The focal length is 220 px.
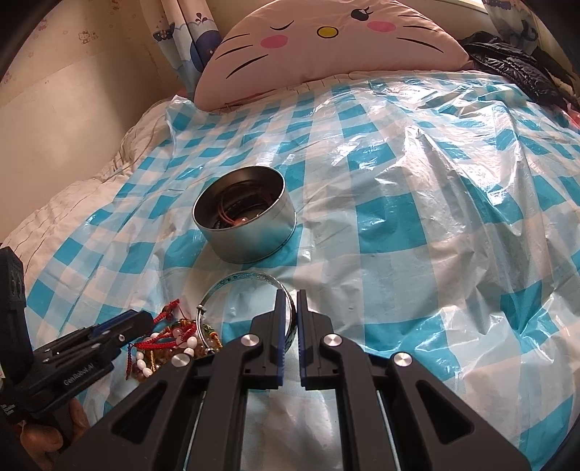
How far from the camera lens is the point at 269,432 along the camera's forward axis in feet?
0.30

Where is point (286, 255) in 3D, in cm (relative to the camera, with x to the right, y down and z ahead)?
(-0.4, 1.1, 20.4)

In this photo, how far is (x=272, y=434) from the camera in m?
0.09

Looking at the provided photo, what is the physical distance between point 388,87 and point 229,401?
2.259 ft

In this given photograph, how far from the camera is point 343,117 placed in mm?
386

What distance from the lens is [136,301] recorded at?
202 millimetres

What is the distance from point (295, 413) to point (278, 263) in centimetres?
12.9

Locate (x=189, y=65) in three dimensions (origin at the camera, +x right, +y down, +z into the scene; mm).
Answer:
(-420, -740, 631)

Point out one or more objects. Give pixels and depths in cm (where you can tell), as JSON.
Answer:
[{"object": "thin silver bangle", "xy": [232, 286]}, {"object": "round metal tin", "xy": [250, 232], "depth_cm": 18.7}, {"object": "checked plastic sheet", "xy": [417, 225], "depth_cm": 16.2}]

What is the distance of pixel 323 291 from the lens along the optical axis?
16.4 cm

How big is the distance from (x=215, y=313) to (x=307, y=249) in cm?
9.8

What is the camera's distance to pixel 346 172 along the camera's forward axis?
0.24 meters

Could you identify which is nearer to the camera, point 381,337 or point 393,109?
point 381,337

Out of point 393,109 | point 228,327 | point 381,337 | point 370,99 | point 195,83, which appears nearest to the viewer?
point 381,337

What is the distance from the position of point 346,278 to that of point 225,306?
0.336 ft

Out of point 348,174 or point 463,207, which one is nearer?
point 463,207

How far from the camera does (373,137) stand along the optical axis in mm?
275

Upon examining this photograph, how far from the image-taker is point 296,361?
127 mm
